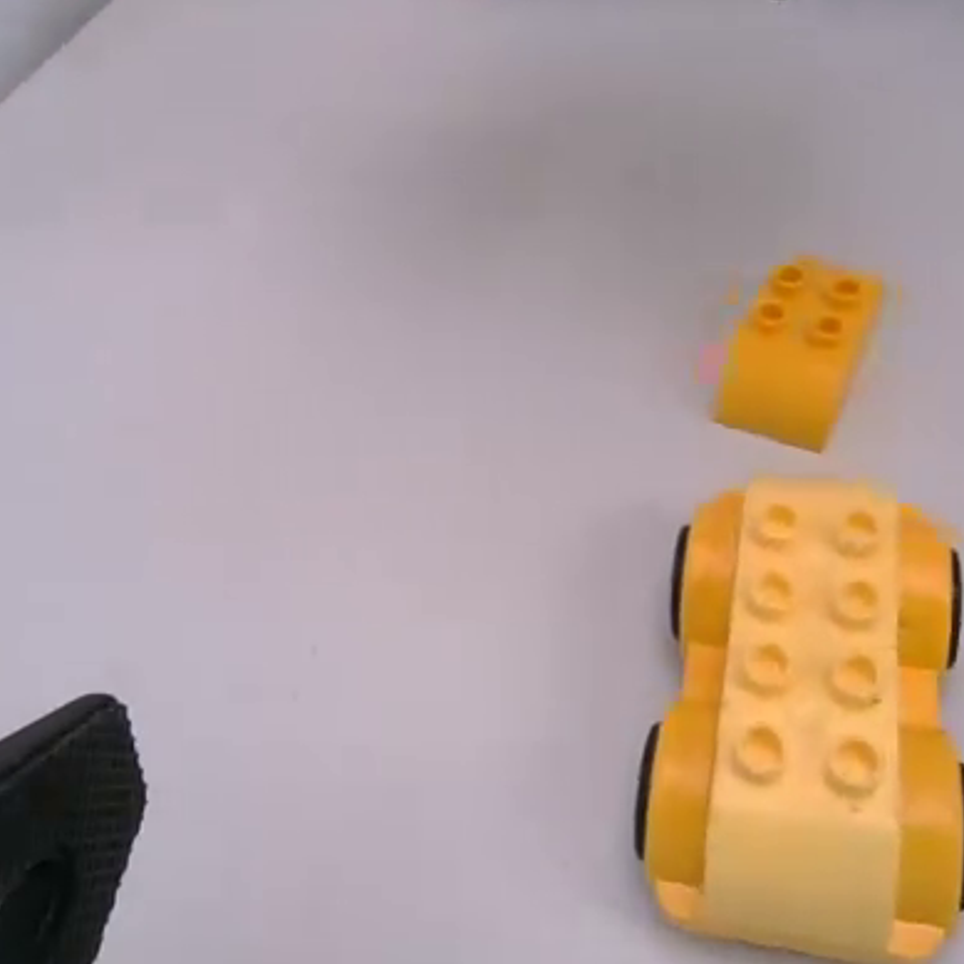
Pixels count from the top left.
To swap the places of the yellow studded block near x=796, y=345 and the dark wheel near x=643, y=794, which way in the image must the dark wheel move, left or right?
right
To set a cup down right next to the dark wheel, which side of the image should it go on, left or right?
right
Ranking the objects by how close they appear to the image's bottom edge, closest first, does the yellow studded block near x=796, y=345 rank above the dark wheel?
no
